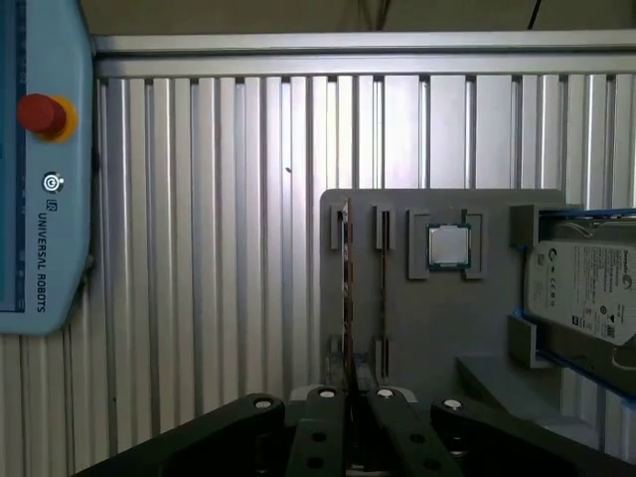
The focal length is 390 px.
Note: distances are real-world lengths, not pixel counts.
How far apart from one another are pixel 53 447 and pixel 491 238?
0.436 meters

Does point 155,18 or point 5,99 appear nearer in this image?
point 5,99

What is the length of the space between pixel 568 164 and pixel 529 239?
0.296ft

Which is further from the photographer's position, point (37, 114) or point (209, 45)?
point (209, 45)

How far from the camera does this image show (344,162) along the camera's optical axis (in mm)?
338

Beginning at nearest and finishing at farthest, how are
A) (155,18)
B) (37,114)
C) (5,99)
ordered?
(37,114) < (5,99) < (155,18)

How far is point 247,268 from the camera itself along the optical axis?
343 mm

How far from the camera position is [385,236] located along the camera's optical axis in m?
0.323

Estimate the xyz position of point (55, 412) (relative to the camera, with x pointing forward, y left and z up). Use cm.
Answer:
(35.5, 24.1, -15.6)

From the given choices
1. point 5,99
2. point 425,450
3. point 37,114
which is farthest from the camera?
point 5,99

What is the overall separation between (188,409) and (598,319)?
12.90 inches

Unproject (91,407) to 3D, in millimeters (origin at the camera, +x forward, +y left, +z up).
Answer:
(354, 207, -150)

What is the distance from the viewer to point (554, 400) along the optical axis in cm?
34.1

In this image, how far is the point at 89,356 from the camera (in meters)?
0.352

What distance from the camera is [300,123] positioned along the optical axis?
0.338m

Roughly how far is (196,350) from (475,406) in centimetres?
28.7

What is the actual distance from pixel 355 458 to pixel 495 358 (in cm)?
26.3

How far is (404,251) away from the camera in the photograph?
0.333 m

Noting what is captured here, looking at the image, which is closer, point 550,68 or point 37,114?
point 37,114

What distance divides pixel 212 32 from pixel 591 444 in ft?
1.308

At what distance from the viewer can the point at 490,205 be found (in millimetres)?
331

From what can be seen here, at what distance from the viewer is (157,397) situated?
1.153 ft

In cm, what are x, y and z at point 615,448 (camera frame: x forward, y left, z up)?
(34.4, -26.3, -18.2)
